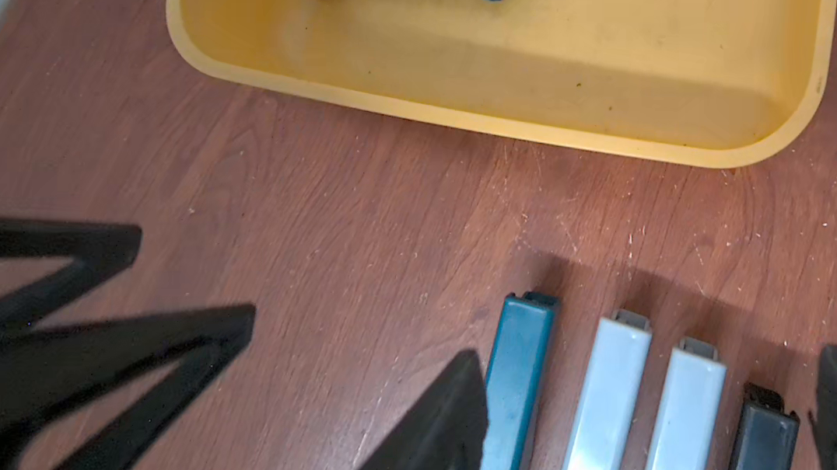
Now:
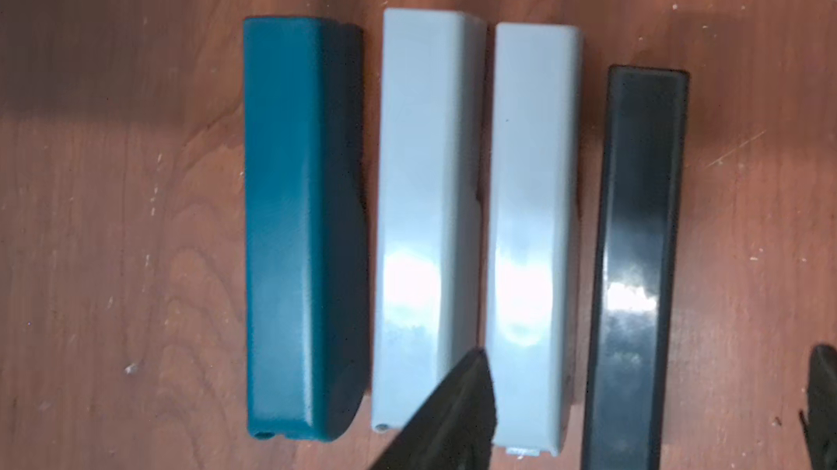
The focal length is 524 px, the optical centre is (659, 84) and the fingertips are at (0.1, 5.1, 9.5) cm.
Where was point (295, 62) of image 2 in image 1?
[530, 333]
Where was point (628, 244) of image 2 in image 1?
out of view
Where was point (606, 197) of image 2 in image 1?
out of view
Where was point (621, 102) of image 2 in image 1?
[750, 432]
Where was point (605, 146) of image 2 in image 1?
[732, 454]
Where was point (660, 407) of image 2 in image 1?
out of view
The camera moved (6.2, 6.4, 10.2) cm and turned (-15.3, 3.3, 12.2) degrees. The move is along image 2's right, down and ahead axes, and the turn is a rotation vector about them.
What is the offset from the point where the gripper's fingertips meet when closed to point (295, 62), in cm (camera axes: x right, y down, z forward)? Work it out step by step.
Same point in image 1: (530, 333)
Lens distortion: small
Without the rotation = (530, 333) rotated by (15.3, -3.3, -12.2) degrees = (548, 203)
Parallax in x = 548 - 295 = 253 px
Pixels from centre = 548 - 659 = -111 px
Depth = (focal length * move right - pixels from centre * move ahead) / parallax = (524 * 6.2 - (-111) * 10.2) / 253 = (3248.8 - (-1132.2)) / 253 = 4381 / 253 = 17.3 cm
Right of the camera = (x - centre x) * depth / focal length = (295 - 659) * 17.3 / 524 = -12.0 cm
Down from the camera = (y - centre y) * depth / focal length = (62 - 84) * 17.3 / 524 = -0.7 cm
Offset = (right, down, depth) - fingertips = (-12.0, -0.7, 17.3) - (0.1, 5.1, 9.5) = (-12.1, -5.8, 7.8) cm
Would closing now pinch that exact spot? no
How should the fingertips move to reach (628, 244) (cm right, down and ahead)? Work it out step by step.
Same point in image 1: out of view, so can't triangulate
Depth by eye: about 16.6 cm
Right of the camera: about -1.0 cm
Down from the camera: about 4.7 cm
Offset = (right, down, depth) - fingertips = (-1.0, 4.7, 16.6) - (0.1, 5.1, 9.5) = (-1.1, -0.4, 7.1) cm
Would closing now pinch that exact spot? no
